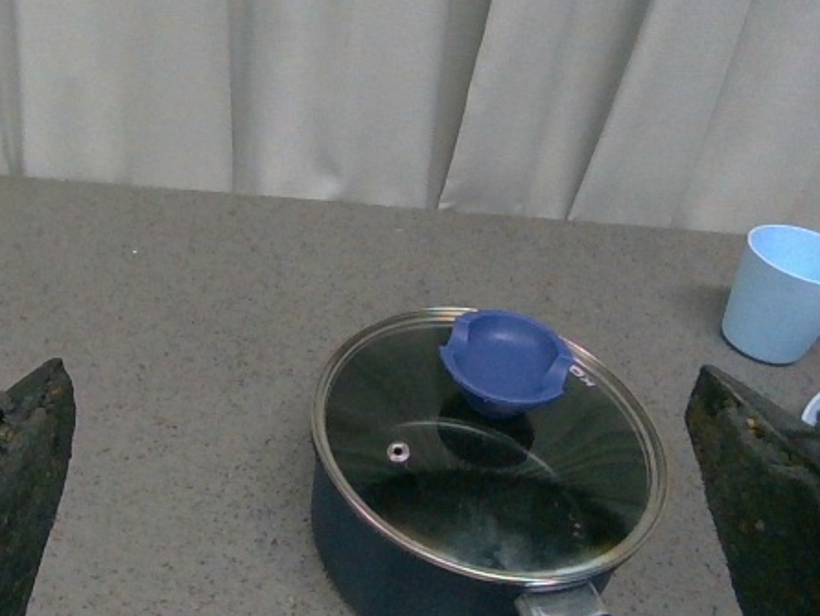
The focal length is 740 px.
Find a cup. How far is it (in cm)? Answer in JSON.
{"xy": [796, 277], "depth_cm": 50.2}
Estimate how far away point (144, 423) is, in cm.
46.3
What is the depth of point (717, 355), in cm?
56.0
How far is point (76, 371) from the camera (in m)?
0.498
